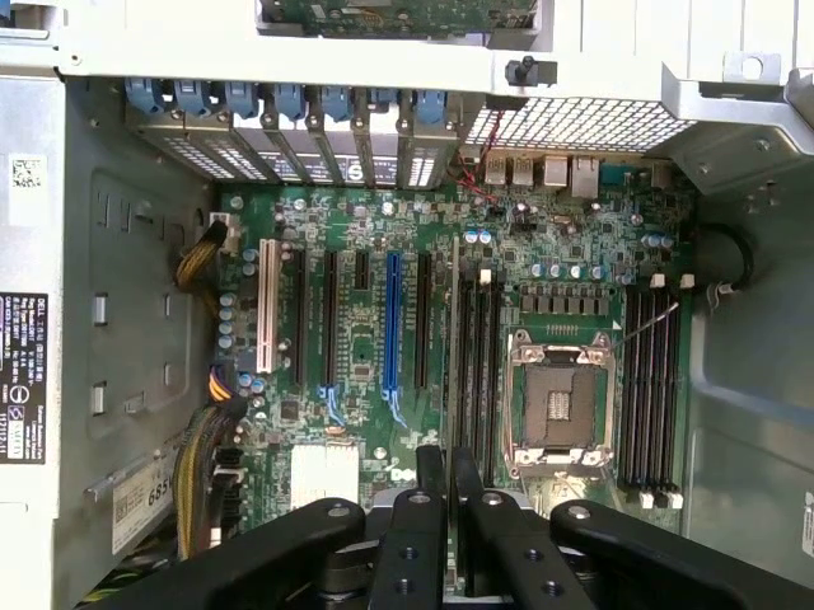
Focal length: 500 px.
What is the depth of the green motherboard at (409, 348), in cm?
33.7
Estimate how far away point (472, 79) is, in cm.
18.6
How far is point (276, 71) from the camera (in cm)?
18.2
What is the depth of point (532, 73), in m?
0.187
